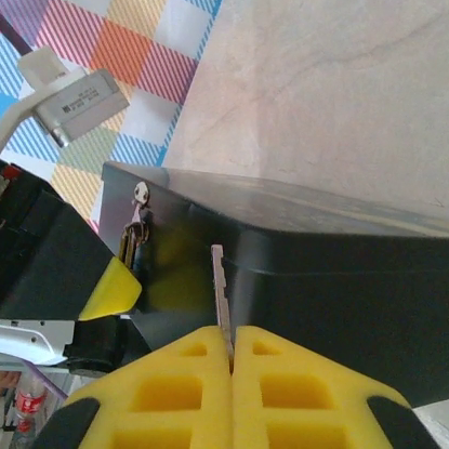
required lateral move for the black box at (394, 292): right
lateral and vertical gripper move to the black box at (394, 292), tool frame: right by 0.07 metres; down by 0.04 metres
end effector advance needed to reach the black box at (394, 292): 0.07 metres
